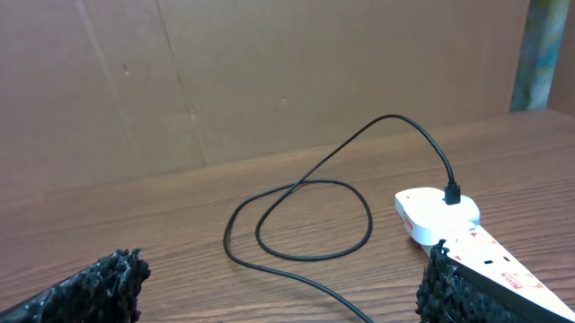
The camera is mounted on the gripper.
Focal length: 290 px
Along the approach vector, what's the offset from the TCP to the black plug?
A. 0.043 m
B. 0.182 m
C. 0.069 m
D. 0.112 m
B.
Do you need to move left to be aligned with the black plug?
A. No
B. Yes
A.
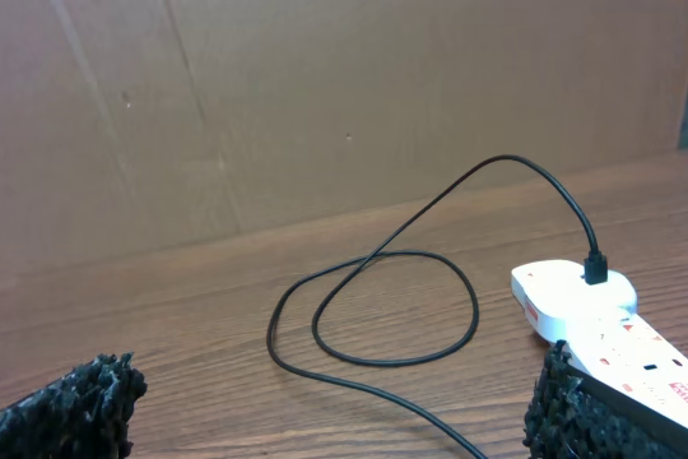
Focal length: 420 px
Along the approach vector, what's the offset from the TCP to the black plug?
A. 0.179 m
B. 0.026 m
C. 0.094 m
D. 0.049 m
A.
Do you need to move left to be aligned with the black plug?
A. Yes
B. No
B.
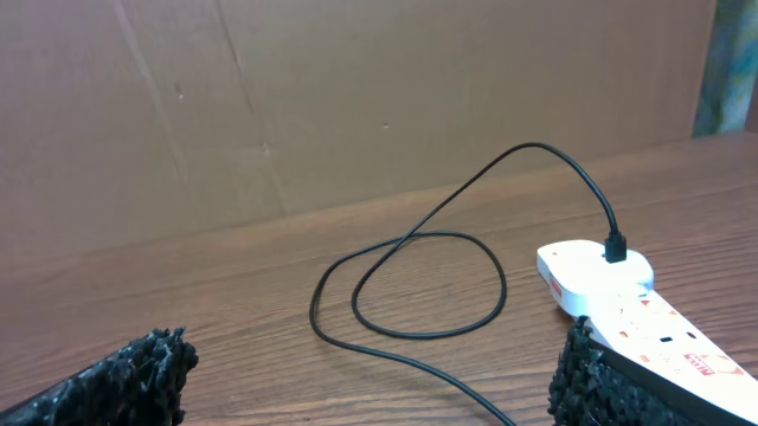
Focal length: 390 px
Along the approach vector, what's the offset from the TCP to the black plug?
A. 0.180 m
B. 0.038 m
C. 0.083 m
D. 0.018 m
A.
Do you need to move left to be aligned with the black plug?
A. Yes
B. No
B.
